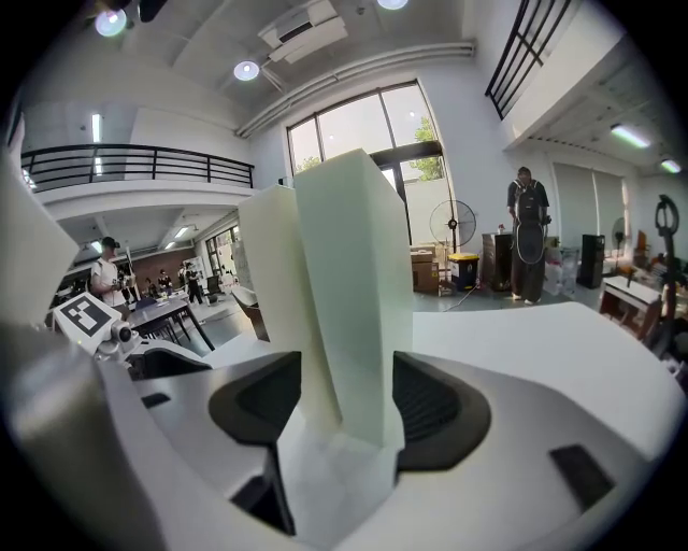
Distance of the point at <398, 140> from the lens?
271.7 centimeters or so.
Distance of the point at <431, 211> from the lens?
286.4 centimeters or so.
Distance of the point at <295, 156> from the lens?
370.2 centimeters or so.
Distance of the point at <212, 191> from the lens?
267.4 centimeters or so.
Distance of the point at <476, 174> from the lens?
212.8 centimeters or so.
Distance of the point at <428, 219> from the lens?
292.6 centimeters or so.
